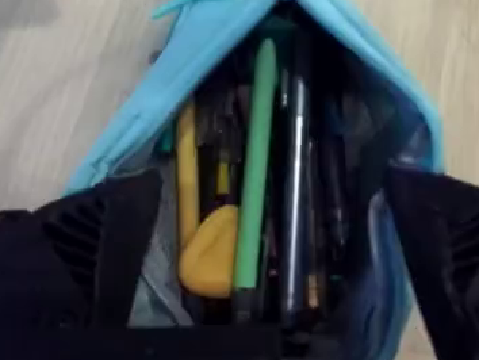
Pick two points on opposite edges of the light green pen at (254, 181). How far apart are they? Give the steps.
Physical span ≈ 11.4 cm
Edge pixels: (243, 295), (268, 38)
Span in pixels = √((268 - 243)² + (295 - 38)²) = 258 px
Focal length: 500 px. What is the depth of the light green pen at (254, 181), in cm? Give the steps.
Depth = focal length × physical span / span in pixels = 500 × 11.4 / 258 = 22.1 cm
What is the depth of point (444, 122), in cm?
30.7
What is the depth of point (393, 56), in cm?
20.7
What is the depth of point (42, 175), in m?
0.241
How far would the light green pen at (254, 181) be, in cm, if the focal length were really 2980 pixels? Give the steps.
Depth = focal length × physical span / span in pixels = 2980 × 11.4 / 258 = 131.7 cm
